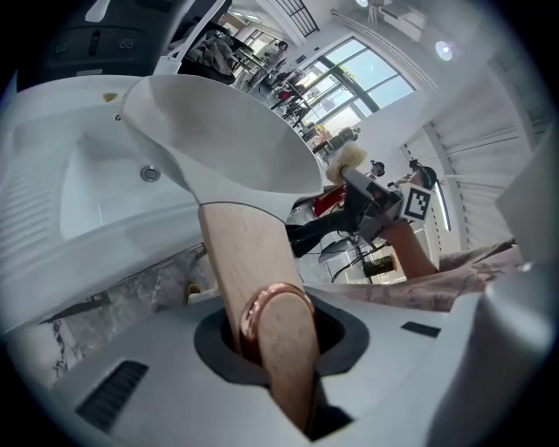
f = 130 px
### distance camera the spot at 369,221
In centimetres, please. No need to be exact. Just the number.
23

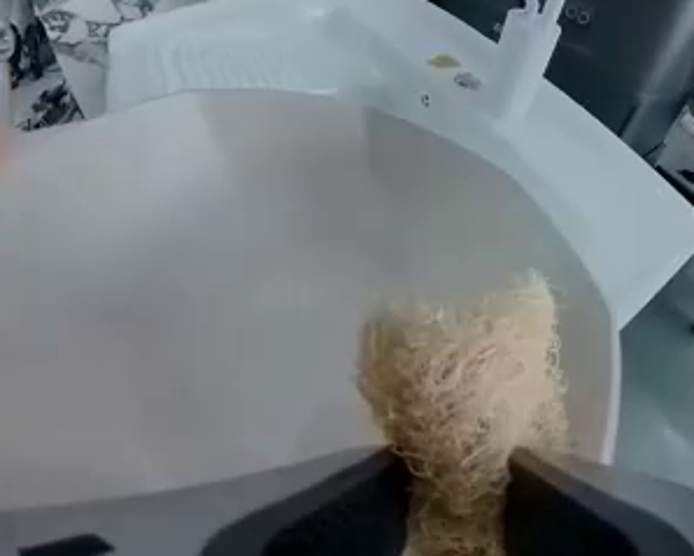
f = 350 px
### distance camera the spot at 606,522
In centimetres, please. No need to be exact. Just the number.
5

